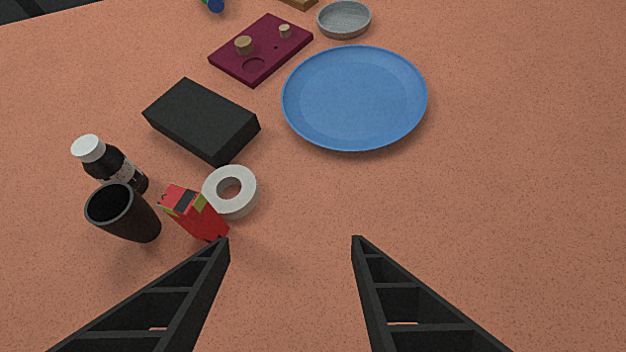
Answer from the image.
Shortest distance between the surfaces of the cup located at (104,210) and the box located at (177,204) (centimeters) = 3.7
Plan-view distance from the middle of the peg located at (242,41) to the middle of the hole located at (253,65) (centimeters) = 4.3
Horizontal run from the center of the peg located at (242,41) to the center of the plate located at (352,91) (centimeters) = 20.6
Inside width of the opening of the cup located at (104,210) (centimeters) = 4.4
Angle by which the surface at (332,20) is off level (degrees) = 0
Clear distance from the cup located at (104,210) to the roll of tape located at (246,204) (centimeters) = 5.5
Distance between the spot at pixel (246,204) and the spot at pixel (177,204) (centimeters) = 9.0
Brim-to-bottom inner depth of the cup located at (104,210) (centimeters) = 7.3
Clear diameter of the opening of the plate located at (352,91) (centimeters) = 20.1
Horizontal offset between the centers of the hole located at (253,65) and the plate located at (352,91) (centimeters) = 17.1
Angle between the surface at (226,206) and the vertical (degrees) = 90
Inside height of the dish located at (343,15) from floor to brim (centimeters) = 1.2
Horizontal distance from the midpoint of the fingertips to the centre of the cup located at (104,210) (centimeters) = 23.8
